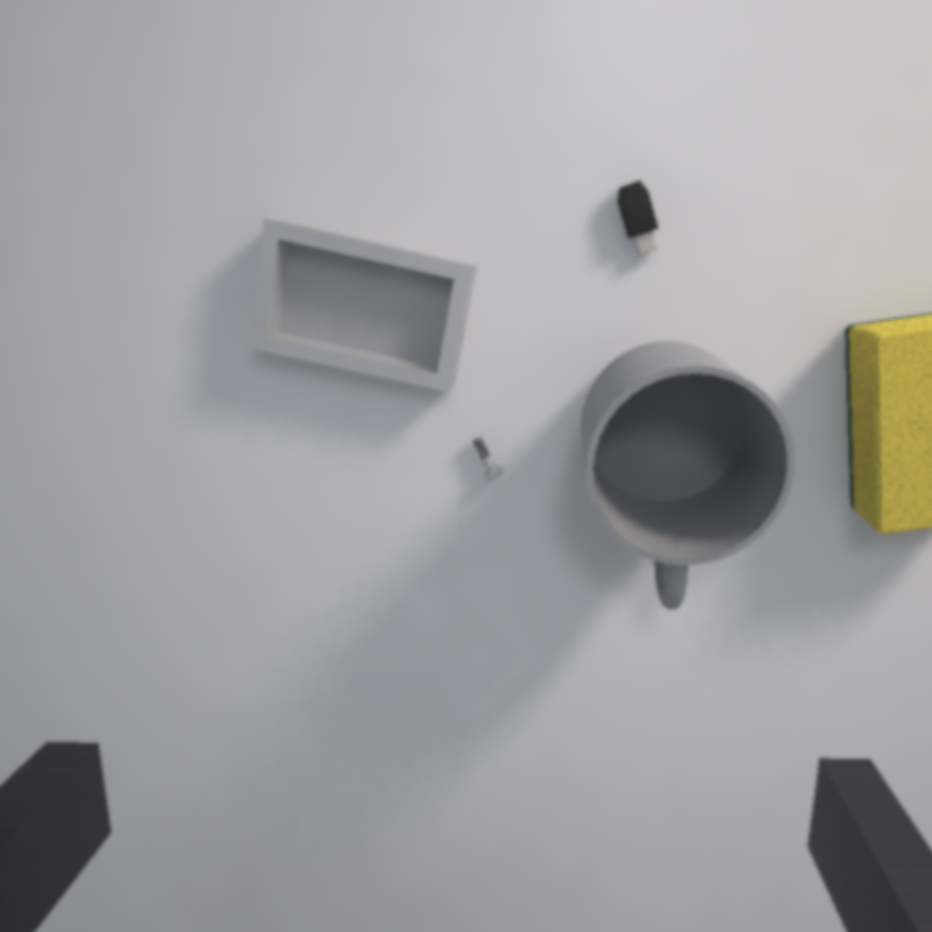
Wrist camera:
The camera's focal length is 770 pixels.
1. Please give the horizontal and the vertical move that line up the jaws with the tray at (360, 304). Give it in cm.
8.0 left, 5.7 up
2. Where along the depth axis is the mug, counting from the camera, in cm?
40.5
3. Report the sponge's offset above or below the gripper's aim line in the gripper's own frame. Give it in cm.
0.6 up
